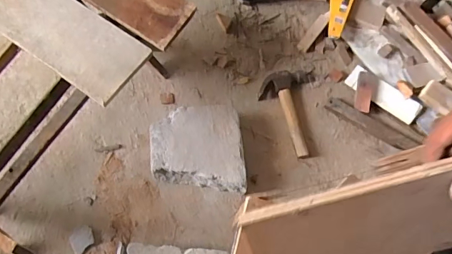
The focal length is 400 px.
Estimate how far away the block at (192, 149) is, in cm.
89.8
